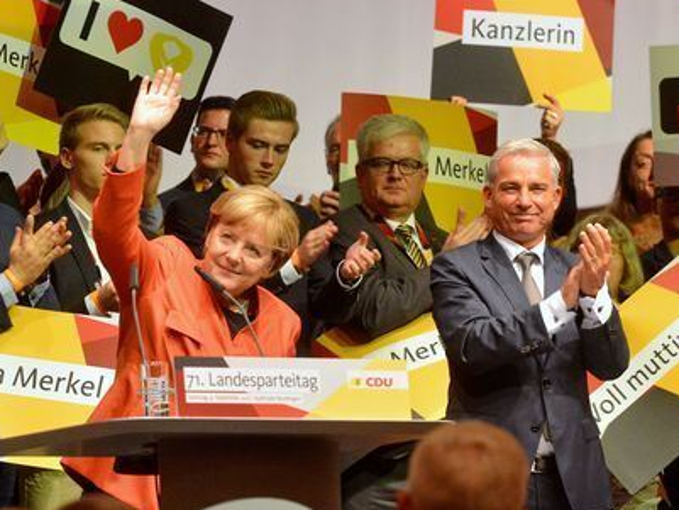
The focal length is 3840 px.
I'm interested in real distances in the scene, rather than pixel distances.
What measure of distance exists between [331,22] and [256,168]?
12.6ft

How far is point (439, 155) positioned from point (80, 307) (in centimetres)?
166

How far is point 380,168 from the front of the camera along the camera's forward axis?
11620mm

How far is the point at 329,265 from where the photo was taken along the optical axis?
446 inches

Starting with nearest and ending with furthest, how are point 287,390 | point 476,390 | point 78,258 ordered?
point 287,390
point 476,390
point 78,258

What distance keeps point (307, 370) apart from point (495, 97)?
5.69m

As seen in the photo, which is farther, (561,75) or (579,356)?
(561,75)

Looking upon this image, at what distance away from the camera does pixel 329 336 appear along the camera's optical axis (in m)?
11.4

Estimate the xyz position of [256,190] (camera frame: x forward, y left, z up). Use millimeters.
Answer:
(9640, 208, 161)

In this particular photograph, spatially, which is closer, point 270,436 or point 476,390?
point 270,436

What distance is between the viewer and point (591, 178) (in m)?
17.1

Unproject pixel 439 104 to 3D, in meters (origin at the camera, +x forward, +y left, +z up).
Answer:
(12.85, -0.33, 0.50)

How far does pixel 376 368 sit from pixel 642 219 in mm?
5784

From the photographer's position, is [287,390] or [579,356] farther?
[579,356]

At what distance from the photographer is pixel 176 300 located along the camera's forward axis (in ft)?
30.2

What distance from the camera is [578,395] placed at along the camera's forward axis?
1000 cm

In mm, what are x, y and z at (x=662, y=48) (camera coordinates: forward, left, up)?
(13592, -1146, 732)

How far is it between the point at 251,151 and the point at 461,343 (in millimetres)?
2704

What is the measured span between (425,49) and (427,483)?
11040 millimetres

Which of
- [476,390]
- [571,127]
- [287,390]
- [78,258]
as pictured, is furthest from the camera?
[571,127]

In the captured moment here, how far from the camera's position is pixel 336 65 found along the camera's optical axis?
1606 cm

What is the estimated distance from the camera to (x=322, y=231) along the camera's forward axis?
1096 centimetres

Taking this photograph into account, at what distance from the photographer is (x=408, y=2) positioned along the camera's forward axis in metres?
16.4
